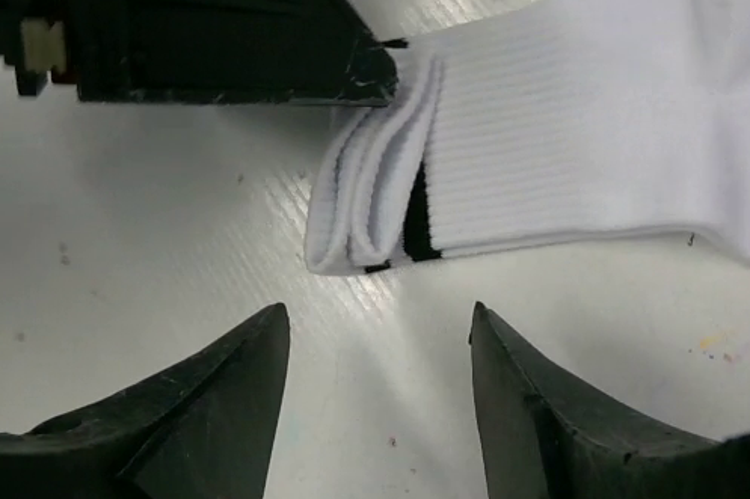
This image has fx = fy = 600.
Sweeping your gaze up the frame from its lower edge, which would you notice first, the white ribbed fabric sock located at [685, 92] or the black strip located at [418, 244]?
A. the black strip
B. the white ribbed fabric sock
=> A
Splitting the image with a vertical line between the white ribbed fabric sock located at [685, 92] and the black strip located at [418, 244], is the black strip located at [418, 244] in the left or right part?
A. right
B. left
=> B
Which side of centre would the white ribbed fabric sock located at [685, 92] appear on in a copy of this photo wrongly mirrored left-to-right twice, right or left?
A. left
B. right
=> B
